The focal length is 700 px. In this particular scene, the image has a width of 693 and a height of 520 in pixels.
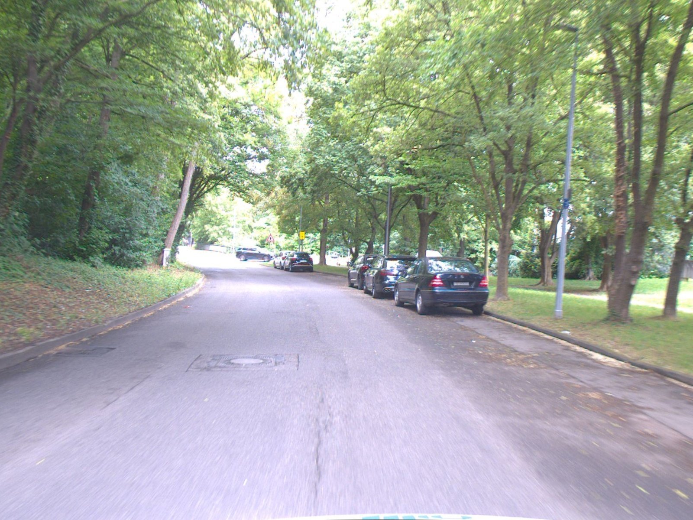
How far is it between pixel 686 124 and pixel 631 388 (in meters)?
12.2

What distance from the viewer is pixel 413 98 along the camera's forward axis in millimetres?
19146

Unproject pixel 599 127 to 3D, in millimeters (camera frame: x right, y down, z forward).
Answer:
(7482, -3724, 20314)

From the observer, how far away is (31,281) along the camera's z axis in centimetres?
1532

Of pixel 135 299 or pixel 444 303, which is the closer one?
pixel 444 303

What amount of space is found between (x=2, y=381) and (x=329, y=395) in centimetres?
387

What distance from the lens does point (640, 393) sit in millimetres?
7612

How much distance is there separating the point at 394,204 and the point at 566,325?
3300 centimetres

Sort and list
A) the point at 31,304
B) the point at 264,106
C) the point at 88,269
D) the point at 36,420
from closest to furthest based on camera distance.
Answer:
1. the point at 36,420
2. the point at 31,304
3. the point at 88,269
4. the point at 264,106

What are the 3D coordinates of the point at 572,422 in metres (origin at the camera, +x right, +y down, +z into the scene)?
(2.08, 1.42, 6.35)

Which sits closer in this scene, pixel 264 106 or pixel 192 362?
pixel 192 362

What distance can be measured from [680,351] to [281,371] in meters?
5.96

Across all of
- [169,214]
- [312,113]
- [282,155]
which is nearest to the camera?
[312,113]

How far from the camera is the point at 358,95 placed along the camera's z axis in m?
18.7

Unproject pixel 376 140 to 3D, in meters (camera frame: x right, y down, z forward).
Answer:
(1.04, -3.93, 24.05)

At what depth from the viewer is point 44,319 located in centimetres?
1252

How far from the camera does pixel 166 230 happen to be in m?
34.0

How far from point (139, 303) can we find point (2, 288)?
4816mm

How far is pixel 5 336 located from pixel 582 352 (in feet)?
28.6

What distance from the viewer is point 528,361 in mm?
9944

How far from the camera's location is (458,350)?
1104cm

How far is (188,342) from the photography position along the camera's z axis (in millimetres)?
12115

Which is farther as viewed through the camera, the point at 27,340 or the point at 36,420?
the point at 27,340
